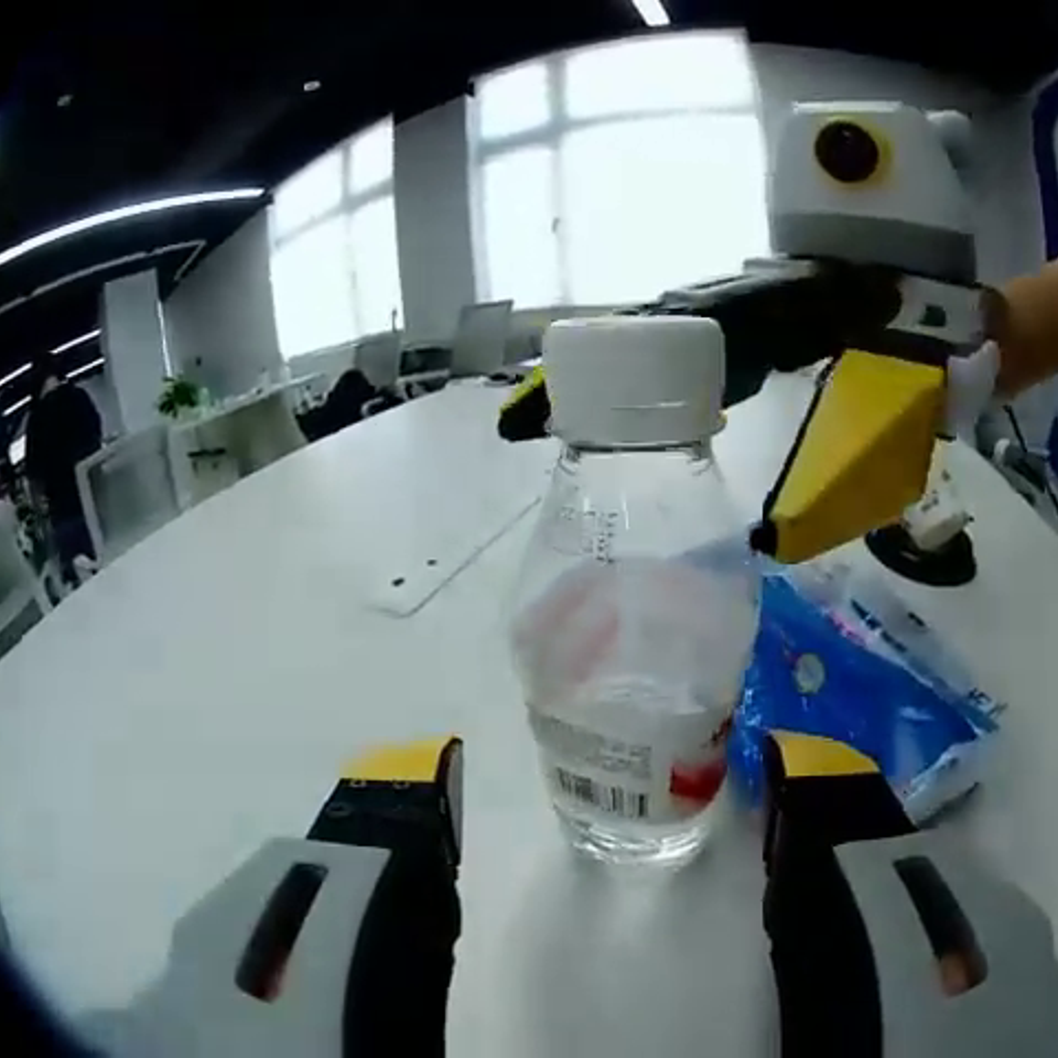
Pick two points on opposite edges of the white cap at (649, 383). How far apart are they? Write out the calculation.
True size ≈ 2.9 cm
Endpoints: (547, 383), (724, 383)
Size in pixels = 724 − 547 = 177 px
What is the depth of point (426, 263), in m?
2.511
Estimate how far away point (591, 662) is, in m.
0.084
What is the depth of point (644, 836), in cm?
11.1
